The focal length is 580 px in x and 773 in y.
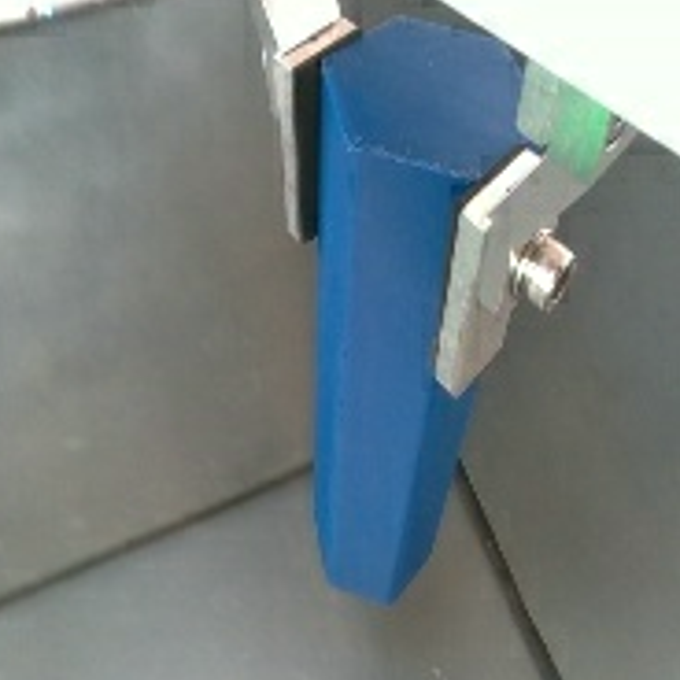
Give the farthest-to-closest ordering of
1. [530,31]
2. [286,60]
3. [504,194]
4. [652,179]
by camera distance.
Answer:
[652,179], [286,60], [504,194], [530,31]

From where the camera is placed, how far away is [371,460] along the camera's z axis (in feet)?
0.558

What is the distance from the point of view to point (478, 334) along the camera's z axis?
0.130 meters

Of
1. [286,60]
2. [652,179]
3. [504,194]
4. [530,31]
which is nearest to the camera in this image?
[530,31]

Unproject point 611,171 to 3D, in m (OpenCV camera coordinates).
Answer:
(0.146, -0.068, 0.313)

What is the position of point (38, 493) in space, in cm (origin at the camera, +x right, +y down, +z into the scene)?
(-16.1, 6.2, 30.8)

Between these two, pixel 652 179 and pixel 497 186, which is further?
pixel 652 179

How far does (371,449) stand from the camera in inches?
6.61

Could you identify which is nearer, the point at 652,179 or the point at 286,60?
the point at 286,60

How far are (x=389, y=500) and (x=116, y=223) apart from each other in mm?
205

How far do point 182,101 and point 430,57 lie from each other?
0.202 m

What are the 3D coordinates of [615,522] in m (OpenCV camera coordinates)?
(0.133, 0.066, 0.272)

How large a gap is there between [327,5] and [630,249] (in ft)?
0.725

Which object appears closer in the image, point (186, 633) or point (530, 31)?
point (530, 31)

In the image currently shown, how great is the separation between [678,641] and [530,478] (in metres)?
0.089

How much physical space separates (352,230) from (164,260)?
0.690ft

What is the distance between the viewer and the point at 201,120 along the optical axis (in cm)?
31.6

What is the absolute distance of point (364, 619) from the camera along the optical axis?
0.302 meters

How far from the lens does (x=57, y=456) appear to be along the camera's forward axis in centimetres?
30.9

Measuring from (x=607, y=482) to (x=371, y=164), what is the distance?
218mm

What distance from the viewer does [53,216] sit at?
302mm

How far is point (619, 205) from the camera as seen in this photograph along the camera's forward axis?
0.305 meters

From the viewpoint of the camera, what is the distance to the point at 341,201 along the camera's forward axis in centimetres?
13.2
